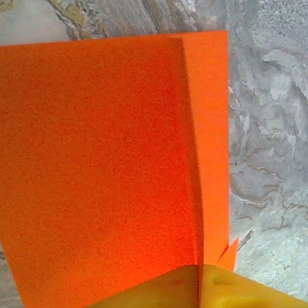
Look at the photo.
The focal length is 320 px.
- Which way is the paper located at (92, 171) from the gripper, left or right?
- I'd say left.
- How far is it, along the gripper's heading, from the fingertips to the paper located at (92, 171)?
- 1.7 centimetres in the pointing direction.
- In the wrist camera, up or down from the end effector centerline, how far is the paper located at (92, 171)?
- About 2.8 centimetres up.
